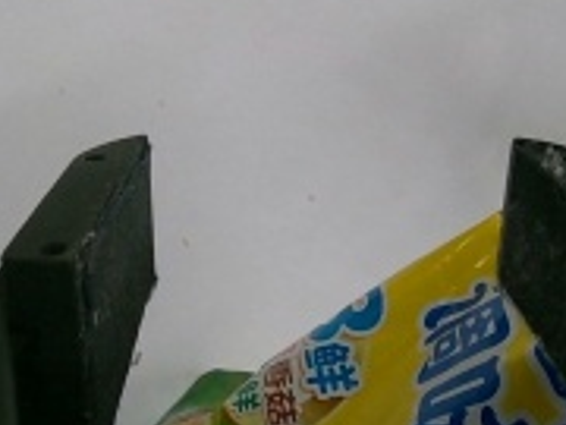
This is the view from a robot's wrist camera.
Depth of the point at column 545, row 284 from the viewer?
Around 3.5 inches.

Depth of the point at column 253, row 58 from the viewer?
Around 11.9 inches.

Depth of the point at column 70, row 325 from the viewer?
Around 2.9 inches.

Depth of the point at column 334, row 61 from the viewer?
Around 13.0 inches.

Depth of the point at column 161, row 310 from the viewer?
Around 8.9 inches.

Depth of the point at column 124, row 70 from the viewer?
Around 10.3 inches.

